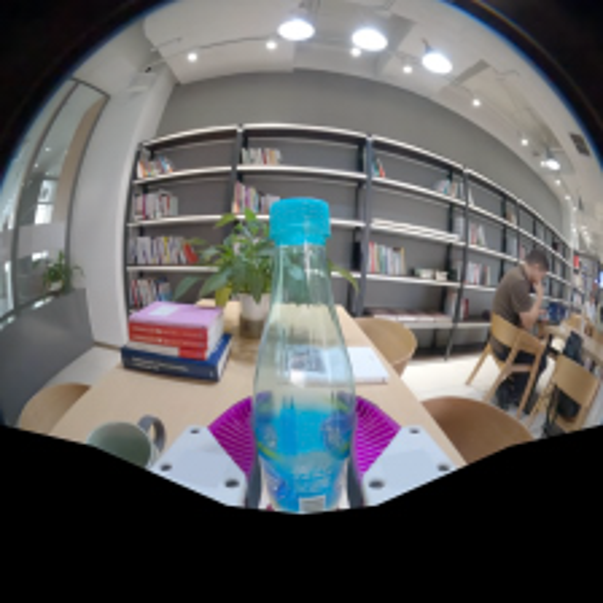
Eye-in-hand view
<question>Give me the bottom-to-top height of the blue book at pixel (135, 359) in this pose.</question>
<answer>It stands 4.7 centimetres high.</answer>
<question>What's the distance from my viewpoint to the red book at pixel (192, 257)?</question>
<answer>Somewhere near 188.7 centimetres.</answer>
